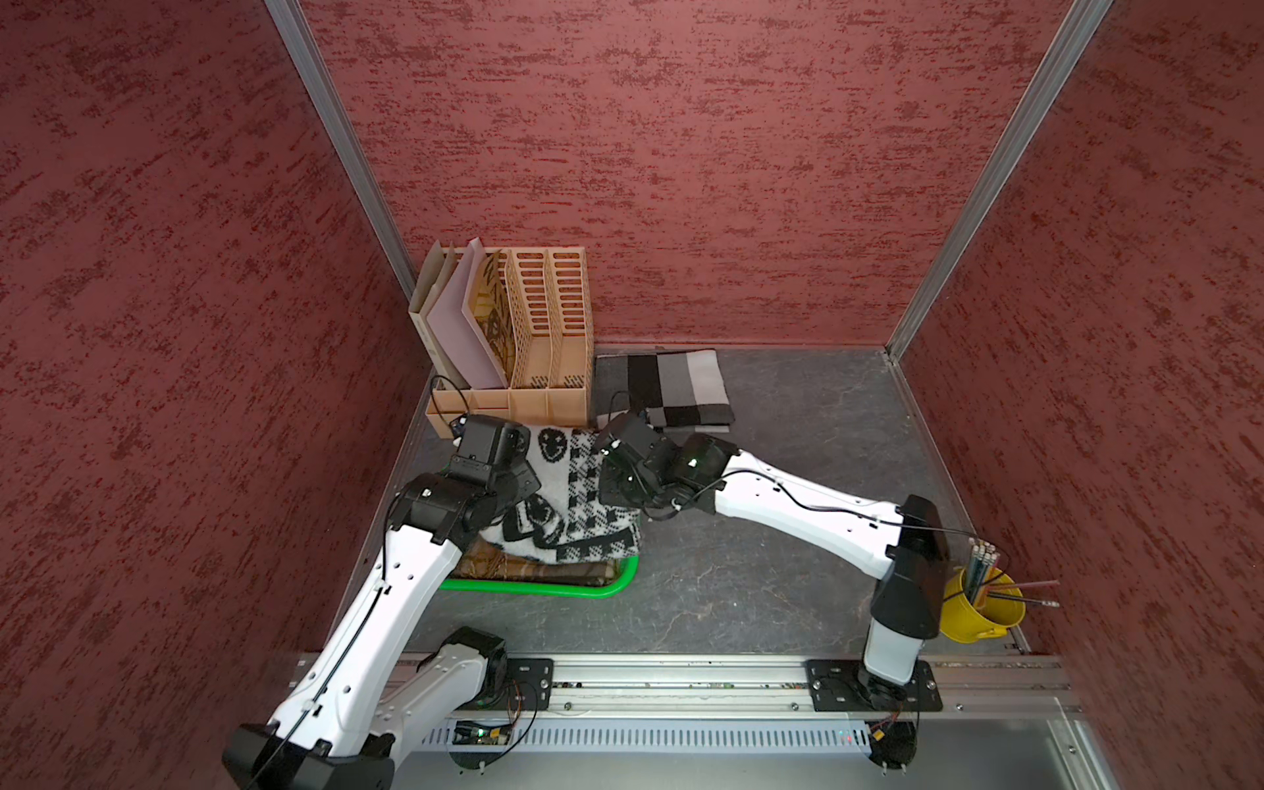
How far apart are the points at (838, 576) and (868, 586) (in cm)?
5.4
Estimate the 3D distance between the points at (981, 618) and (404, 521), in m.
0.816
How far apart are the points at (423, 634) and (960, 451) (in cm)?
111.2
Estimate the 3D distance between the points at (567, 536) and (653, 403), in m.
0.420
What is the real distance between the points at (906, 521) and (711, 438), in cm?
21.6
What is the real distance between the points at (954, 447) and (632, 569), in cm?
76.8
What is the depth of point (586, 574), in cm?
80.2
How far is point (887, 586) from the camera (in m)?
0.447
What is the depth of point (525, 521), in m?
0.686
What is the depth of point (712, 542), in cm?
91.3
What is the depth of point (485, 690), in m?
0.655
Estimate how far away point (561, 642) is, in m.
0.795
